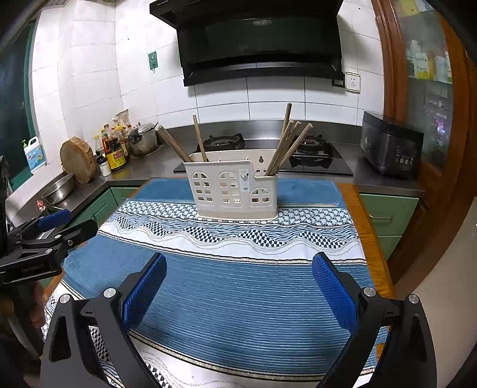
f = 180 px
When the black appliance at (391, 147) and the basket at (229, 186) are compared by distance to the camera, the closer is the basket.
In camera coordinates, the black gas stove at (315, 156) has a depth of 73.0 centimetres.
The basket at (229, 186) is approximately 18.3 centimetres in width.
